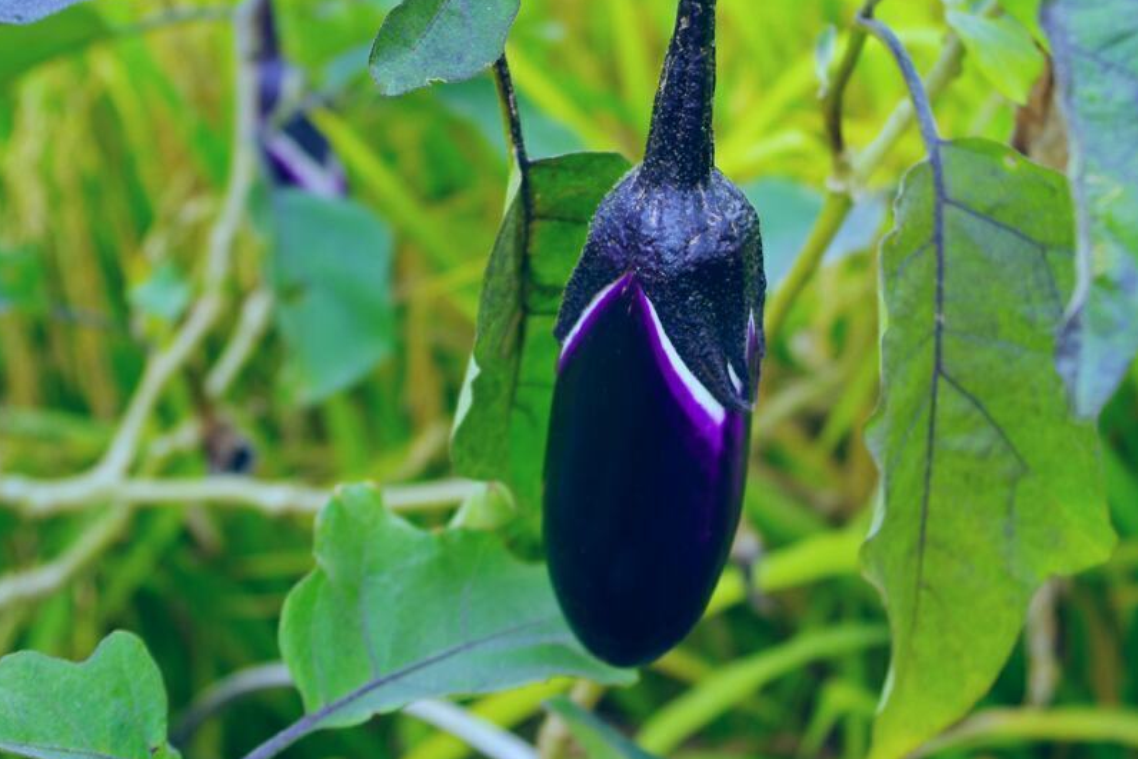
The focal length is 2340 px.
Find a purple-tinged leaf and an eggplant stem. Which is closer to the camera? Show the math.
Purple-tinged leaf: at (971, 429), depth ≈ 55.0 cm
Eggplant stem: at (692, 40), depth ≈ 48.2 cm
Depths: 48.2 < 55.0
Answer: eggplant stem
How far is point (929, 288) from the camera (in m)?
0.544
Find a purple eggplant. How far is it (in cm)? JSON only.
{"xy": [661, 356], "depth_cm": 49.0}
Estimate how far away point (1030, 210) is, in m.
0.549
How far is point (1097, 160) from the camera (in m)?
0.403
